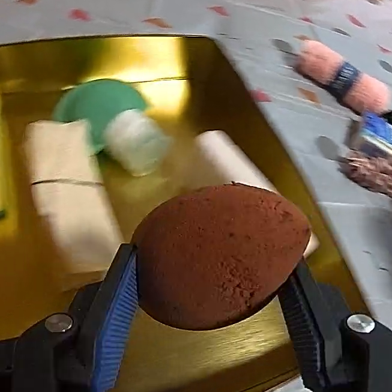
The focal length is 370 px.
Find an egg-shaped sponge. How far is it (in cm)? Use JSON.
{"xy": [218, 257], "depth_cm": 10.2}
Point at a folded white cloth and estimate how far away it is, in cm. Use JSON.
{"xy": [70, 191], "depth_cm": 21.6}
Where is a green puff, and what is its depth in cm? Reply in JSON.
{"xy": [100, 106], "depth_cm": 25.6}
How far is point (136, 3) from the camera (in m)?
0.43
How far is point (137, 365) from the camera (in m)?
0.19
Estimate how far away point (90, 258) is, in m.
0.19
